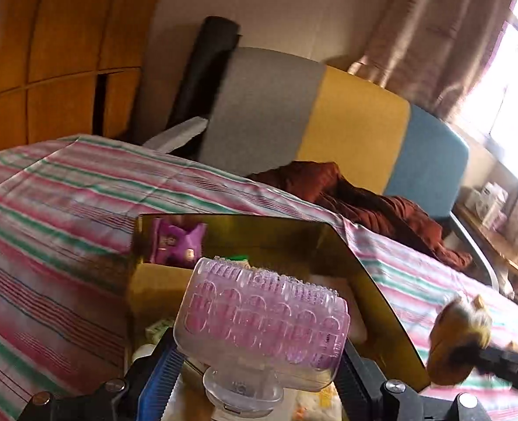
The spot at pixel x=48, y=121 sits 70 cm from the camera.
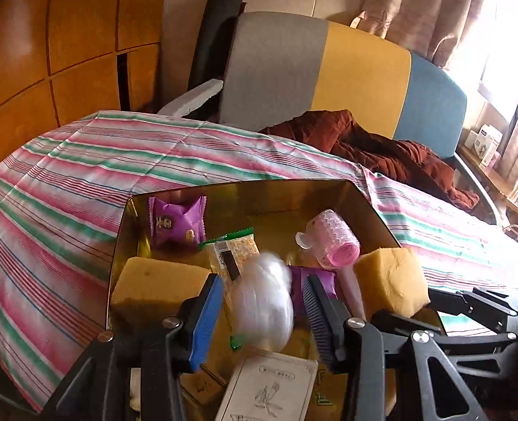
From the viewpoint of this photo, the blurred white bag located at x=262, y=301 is 13 cm away.
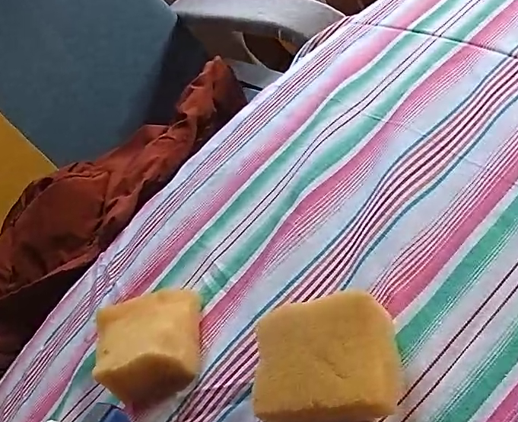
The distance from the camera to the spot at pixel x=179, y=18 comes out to 88 cm.
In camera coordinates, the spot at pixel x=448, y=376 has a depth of 19 cm.
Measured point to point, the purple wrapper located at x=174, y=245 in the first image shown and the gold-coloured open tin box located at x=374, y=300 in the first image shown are 25 cm apart.
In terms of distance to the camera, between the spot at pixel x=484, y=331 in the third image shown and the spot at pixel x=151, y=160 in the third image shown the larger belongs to the spot at pixel x=151, y=160 in the third image shown.
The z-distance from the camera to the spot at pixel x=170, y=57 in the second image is 102 cm.
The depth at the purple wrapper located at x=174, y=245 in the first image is 31 cm.
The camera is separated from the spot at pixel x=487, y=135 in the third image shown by 26 cm.
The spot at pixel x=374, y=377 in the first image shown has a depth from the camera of 7 cm.
